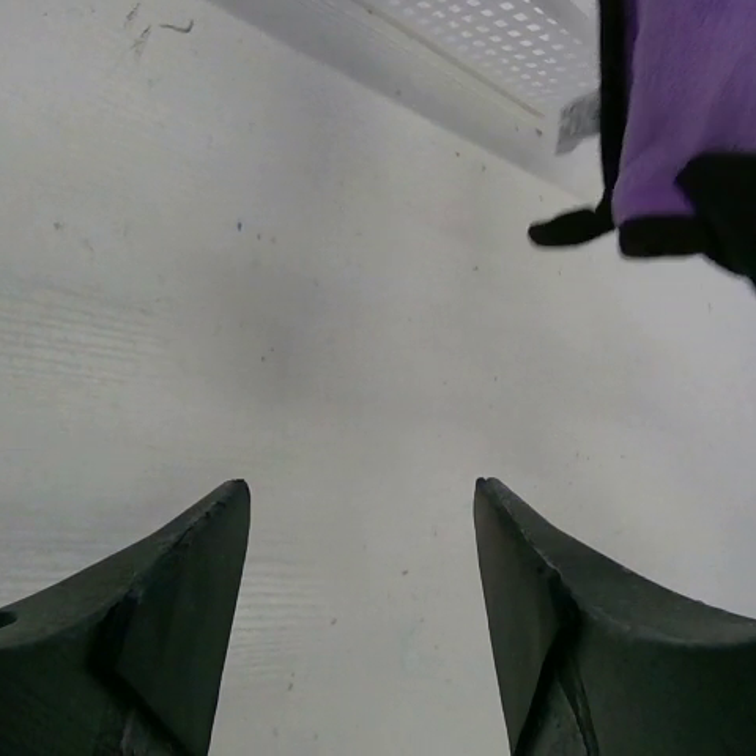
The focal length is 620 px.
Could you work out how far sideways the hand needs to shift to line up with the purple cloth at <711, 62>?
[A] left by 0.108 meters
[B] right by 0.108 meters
[B]
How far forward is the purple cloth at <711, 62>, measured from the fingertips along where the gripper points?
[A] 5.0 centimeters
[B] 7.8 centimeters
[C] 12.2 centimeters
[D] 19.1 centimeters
[C]
